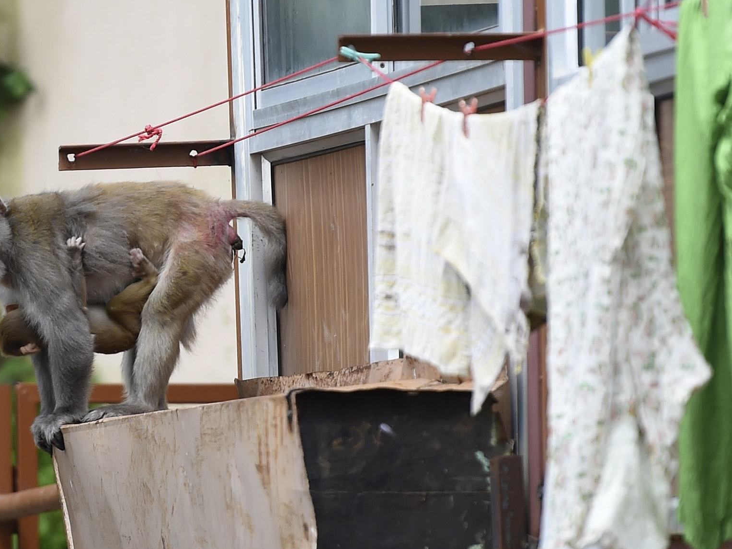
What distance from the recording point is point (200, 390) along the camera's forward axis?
626 inches

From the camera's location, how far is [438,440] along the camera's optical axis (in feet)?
32.8

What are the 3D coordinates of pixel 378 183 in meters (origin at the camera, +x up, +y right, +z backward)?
(0.32, 0.04, -11.44)

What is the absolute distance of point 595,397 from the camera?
24.3ft

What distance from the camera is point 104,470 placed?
1226 cm

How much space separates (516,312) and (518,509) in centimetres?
130

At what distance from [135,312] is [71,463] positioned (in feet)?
4.29

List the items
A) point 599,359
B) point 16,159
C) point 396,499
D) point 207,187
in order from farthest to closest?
point 16,159 > point 207,187 > point 396,499 > point 599,359

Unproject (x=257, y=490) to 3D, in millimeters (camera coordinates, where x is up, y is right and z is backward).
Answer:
(-702, -351, -10427)

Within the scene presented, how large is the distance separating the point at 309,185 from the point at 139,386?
1245 mm

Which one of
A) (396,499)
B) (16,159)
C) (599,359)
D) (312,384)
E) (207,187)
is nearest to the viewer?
(599,359)

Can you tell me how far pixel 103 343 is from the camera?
14.1m

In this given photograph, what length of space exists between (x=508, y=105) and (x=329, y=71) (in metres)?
2.85

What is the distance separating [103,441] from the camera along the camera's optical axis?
39.9 feet

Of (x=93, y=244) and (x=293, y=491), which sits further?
(x=93, y=244)

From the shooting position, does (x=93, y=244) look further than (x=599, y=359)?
Yes

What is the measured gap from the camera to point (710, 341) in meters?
7.95

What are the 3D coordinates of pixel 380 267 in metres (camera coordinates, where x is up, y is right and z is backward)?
(0.02, 0.04, -8.88)

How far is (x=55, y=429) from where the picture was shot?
13315 millimetres

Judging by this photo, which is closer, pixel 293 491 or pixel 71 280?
pixel 293 491

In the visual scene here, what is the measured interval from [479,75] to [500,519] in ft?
6.90

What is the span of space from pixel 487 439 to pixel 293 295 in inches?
174

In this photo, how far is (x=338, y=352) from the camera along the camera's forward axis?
44.1 feet
